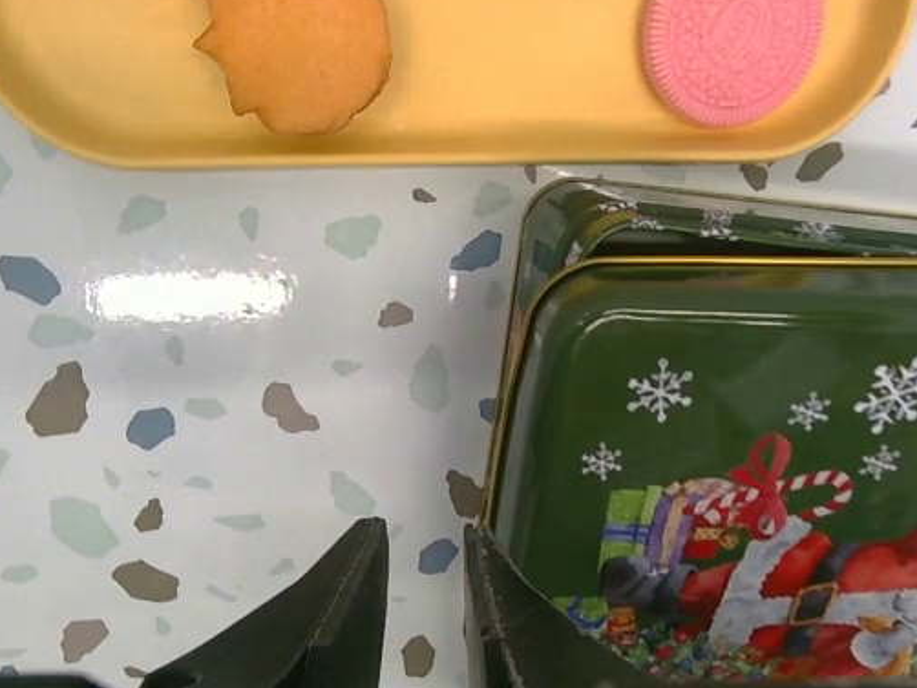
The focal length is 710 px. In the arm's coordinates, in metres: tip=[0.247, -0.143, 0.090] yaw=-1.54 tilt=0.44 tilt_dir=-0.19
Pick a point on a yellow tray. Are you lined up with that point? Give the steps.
Yellow tray: pixel (514, 70)
Spot straight below the gripper: (407, 401)
Gap right in the picture ≈ 0.028 m
Gap up in the picture ≈ 0.091 m
Picture right, in the arm's axes = (cos(yaw), sin(yaw)) = (cos(-1.54), sin(-1.54)) = (0.031, -1.000)
Picture up, in the arm's axes = (-sin(yaw), cos(yaw)) = (1.000, 0.031)
Move = gap right * picture right + gap up * picture up = 0.028 * (0.031, -1.000) + 0.091 * (1.000, 0.031) = (0.092, -0.025) m
Goal = tip + move = (0.247, -0.143) + (0.092, -0.025) = (0.339, -0.168) m
Distance to move = sqrt(0.092^2 + (-0.025)^2) = 0.095 m
Lined up (within 0.02 m)? 0.095 >= 0.02, so no
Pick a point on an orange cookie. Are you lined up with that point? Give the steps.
Orange cookie: pixel (298, 42)
Spot straight below the gripper: (407, 401)
Gap right in the picture ≈ -0.024 m
Gap up in the picture ≈ 0.095 m
Picture right, in the arm's axes = (cos(yaw), sin(yaw)) = (cos(-1.54), sin(-1.54)) = (0.031, -1.000)
Picture up, in the arm's axes = (-sin(yaw), cos(yaw)) = (1.000, 0.031)
Move = gap right * picture right + gap up * picture up = -0.024 * (0.031, -1.000) + 0.095 * (1.000, 0.031) = (0.094, 0.027) m
Goal = tip + move = (0.247, -0.143) + (0.094, 0.027) = (0.341, -0.116) m
Distance to move = sqrt(0.094^2 + 0.027^2) = 0.098 m
Lined up (within 0.02 m)? 0.098 >= 0.02, so no
